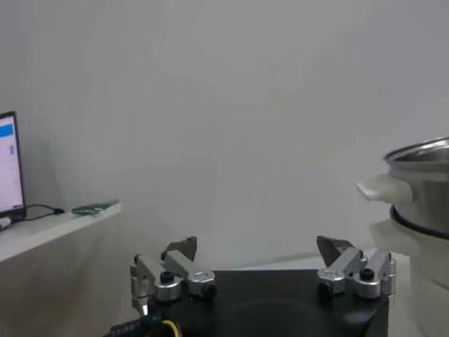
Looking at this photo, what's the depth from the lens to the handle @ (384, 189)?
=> About 12.8 in from the camera.
